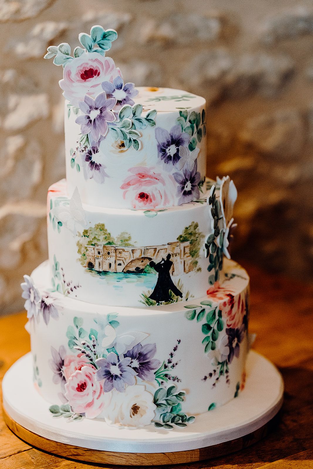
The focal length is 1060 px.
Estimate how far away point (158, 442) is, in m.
1.158
